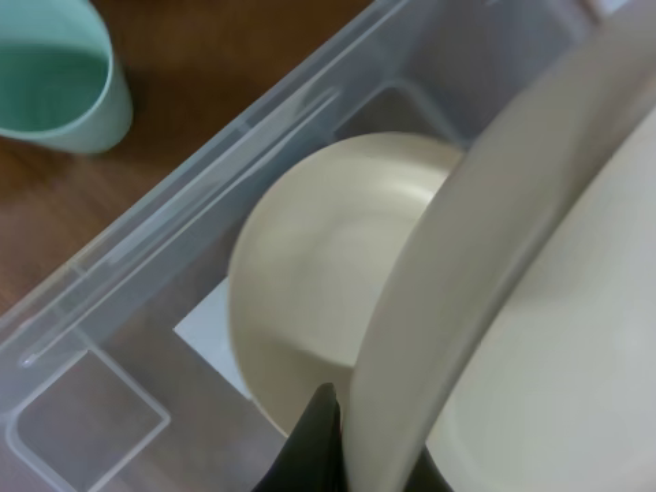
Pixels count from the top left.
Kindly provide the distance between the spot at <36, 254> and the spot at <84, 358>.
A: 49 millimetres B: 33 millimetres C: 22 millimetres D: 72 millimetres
D: 72 millimetres
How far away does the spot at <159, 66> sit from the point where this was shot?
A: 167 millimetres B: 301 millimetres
B: 301 millimetres
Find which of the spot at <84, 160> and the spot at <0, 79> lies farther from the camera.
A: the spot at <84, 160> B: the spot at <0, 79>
A: the spot at <84, 160>
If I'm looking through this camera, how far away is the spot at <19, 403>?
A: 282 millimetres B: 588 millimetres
A: 282 millimetres
